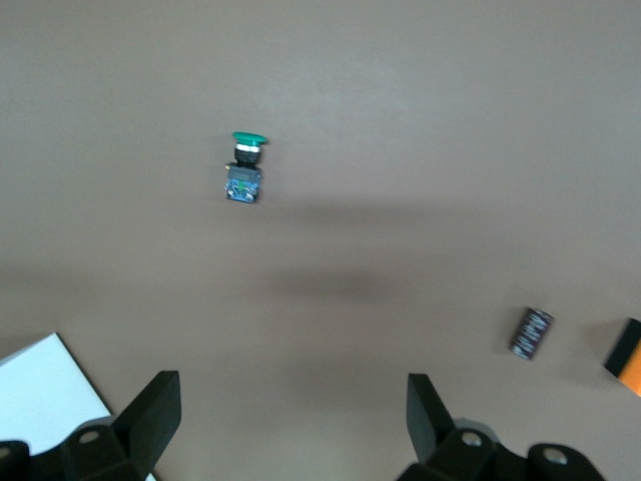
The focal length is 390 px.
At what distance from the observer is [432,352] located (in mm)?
520

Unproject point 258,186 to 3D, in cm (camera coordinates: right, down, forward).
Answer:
(-7.7, -6.6, 46.7)

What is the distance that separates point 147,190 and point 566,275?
1.770 ft

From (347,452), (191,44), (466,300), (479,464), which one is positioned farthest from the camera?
(347,452)

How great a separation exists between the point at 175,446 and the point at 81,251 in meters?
0.315

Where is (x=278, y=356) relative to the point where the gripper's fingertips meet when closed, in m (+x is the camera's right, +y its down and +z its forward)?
(-0.050, 0.096, 0.366)

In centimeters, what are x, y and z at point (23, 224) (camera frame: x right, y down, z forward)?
(-39.1, -2.2, 50.0)

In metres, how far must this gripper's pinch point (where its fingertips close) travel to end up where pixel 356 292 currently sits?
0.344

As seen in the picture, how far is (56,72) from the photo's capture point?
1.492 ft

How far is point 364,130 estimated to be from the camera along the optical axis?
457 mm

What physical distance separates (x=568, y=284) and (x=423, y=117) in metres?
0.282

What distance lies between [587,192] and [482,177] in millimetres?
129

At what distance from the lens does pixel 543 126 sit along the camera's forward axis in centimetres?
44.8

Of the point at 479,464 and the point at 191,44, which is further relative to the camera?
the point at 191,44

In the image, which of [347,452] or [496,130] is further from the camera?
[347,452]

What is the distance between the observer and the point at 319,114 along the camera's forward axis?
45.5 centimetres

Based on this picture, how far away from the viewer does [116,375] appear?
547mm

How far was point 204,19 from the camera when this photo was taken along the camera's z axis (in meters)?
0.436

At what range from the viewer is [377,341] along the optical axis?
0.519 meters

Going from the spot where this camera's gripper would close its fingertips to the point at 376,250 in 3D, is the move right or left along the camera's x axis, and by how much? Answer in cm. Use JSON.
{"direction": "right", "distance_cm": 7.8}

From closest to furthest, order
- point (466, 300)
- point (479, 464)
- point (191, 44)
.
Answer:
point (479, 464) < point (191, 44) < point (466, 300)

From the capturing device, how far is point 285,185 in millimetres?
476

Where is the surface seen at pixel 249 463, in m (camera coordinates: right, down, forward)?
(-0.109, 0.330, 0.573)

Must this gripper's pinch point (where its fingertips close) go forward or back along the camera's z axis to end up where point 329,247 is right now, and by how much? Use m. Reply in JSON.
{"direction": "forward", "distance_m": 0.328}

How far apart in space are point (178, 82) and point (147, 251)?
0.213m

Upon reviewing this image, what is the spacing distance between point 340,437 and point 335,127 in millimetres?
428

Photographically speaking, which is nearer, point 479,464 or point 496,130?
point 479,464
